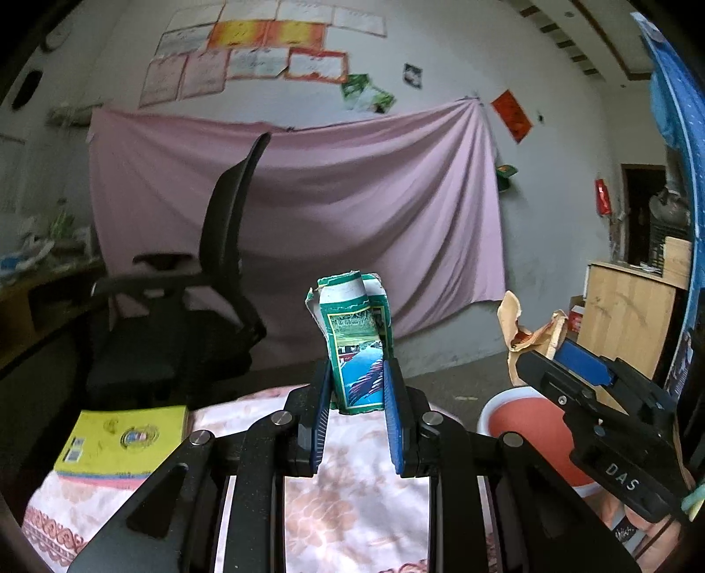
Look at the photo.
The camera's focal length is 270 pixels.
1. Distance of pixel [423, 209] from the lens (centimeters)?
The depth is 114cm.
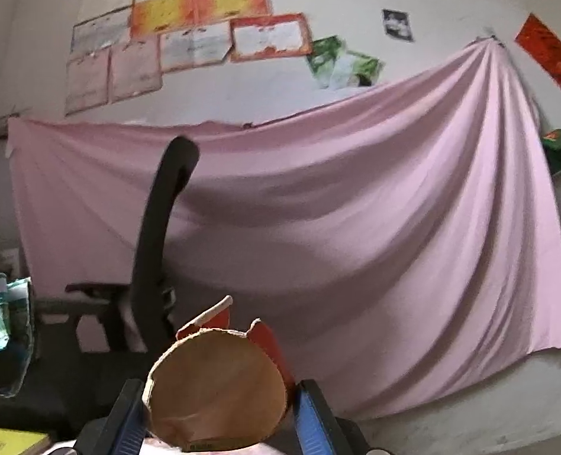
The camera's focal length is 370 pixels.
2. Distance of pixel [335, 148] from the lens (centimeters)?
The depth is 107cm.
